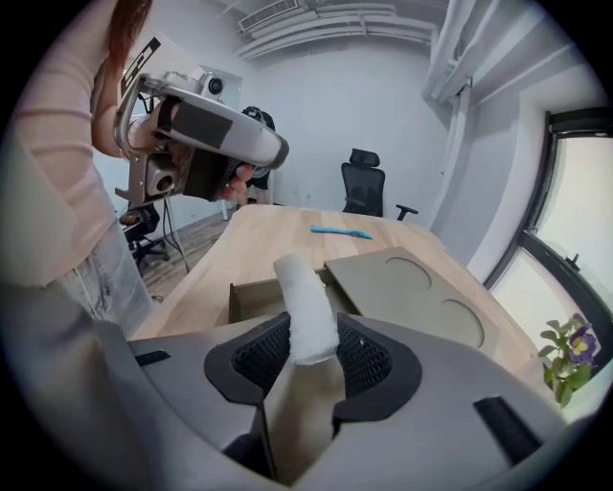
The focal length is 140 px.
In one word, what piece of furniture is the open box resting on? Table
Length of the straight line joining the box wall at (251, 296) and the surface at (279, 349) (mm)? ~111 mm
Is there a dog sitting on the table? No
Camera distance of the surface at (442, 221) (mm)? ~1237 mm
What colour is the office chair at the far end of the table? Black
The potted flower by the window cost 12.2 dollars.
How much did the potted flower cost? 12.2 dollars
